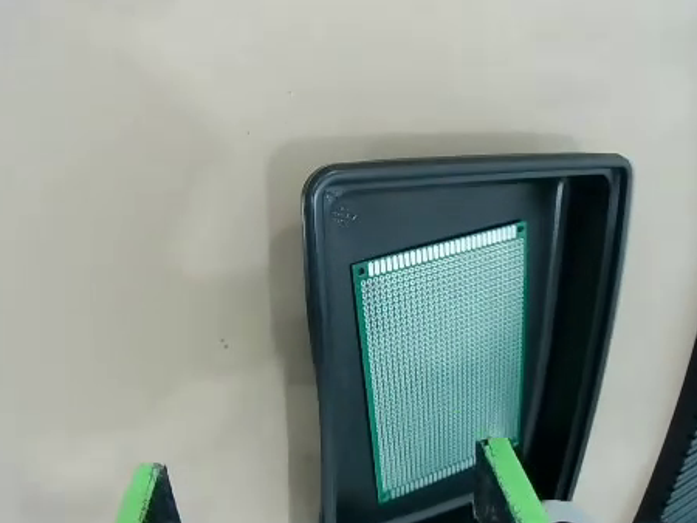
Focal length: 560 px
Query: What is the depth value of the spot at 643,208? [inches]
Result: The depth is 10.1 in.
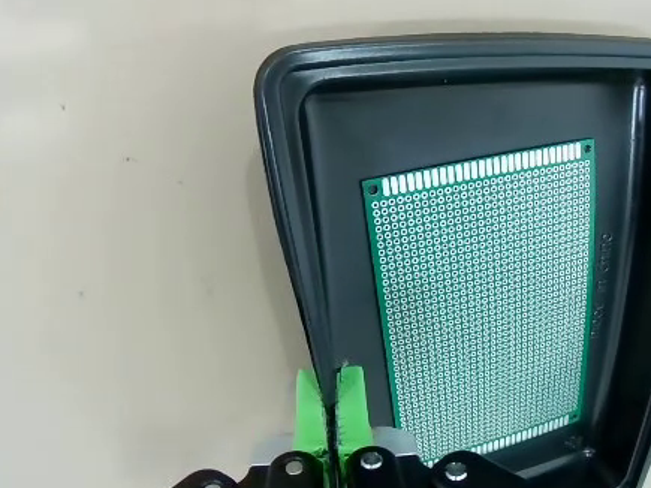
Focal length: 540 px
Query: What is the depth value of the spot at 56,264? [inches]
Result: The depth is 5.6 in.
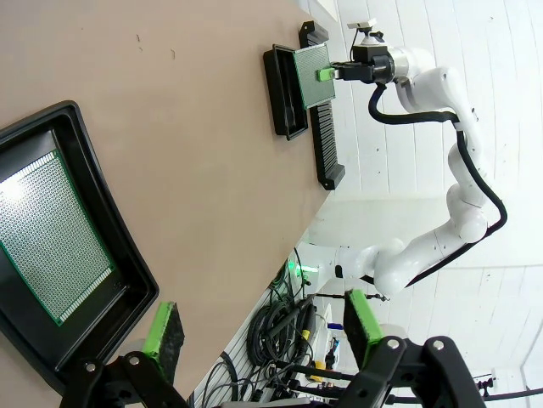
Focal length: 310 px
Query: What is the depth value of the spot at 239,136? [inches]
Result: The depth is 18.1 in.
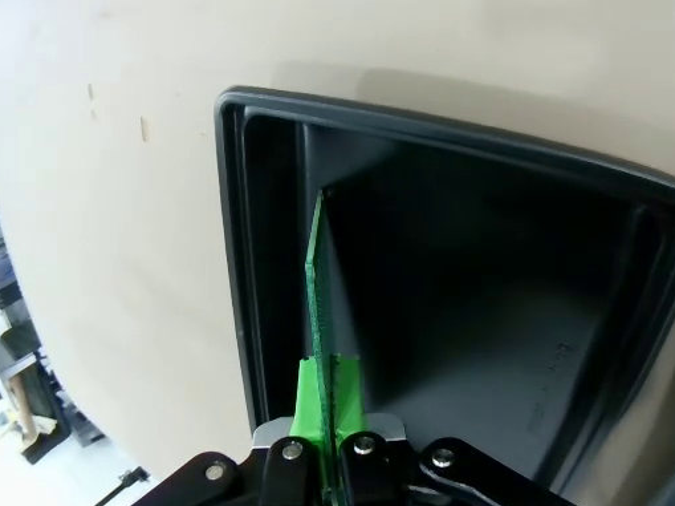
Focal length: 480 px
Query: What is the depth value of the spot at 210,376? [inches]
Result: The depth is 11.1 in.
